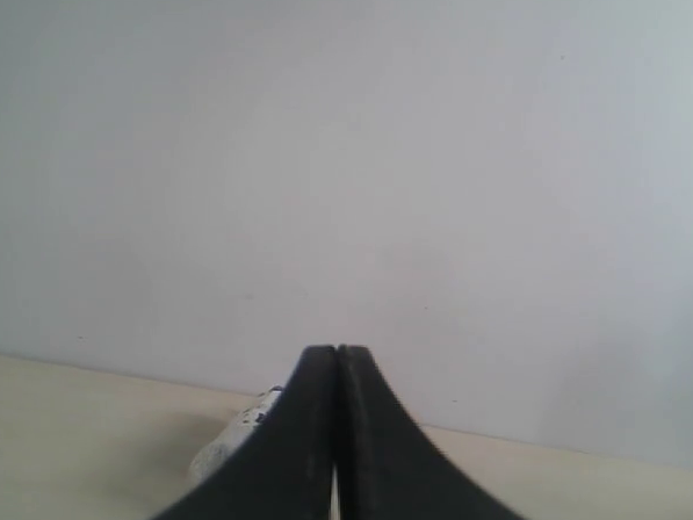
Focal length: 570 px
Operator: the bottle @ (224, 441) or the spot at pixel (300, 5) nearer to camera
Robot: The bottle @ (224, 441)
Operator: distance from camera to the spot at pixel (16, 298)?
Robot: 62.9 centimetres
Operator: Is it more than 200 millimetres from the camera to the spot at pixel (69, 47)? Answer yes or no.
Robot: Yes
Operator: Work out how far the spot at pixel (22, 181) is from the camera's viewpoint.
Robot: 59.9 centimetres
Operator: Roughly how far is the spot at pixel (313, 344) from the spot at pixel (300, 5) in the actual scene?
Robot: 40.8 centimetres
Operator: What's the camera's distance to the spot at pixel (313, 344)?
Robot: 74.2 centimetres
